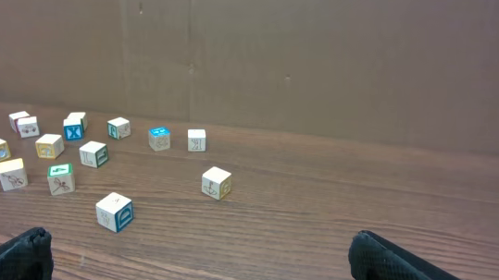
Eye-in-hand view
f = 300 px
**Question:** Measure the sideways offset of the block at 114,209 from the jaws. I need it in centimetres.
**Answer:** left 11

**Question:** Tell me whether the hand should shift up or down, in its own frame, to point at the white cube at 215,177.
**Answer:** down

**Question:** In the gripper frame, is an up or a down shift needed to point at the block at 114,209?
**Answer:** down

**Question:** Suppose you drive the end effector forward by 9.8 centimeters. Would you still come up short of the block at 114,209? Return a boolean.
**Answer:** True

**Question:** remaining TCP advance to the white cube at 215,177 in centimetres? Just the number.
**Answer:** 27

